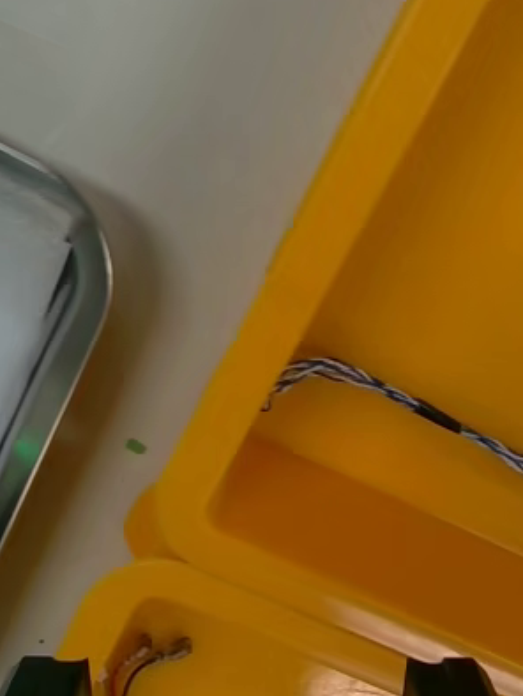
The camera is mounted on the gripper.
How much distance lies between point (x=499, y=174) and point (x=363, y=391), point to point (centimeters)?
Around 9.1 cm, point to point.
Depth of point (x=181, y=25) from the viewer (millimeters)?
Its depth is about 227 mm.
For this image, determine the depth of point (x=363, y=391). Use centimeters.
Its depth is about 26.5 cm.
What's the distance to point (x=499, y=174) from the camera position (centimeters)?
Point (x=499, y=174) sits about 23.8 cm away.
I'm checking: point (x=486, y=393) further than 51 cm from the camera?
No.
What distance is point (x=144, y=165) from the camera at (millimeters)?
The depth is 242 mm.
